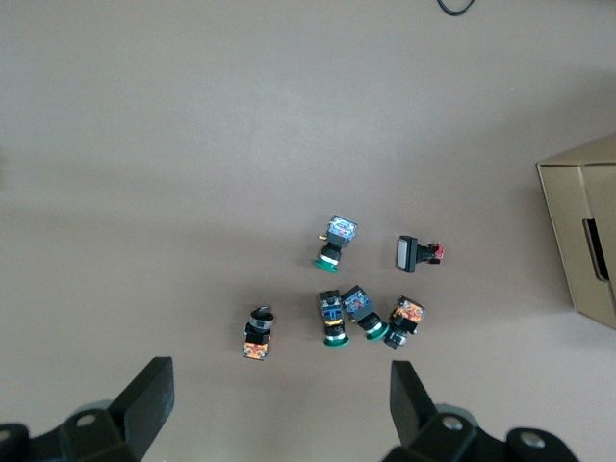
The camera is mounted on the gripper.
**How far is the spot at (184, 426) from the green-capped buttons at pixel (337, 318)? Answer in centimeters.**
31.4

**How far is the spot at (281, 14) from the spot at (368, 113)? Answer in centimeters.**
17.9

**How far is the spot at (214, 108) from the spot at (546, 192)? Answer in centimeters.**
50.5

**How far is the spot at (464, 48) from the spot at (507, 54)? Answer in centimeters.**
6.4

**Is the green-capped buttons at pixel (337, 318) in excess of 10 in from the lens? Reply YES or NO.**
YES

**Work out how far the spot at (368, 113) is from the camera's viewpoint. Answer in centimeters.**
53.2

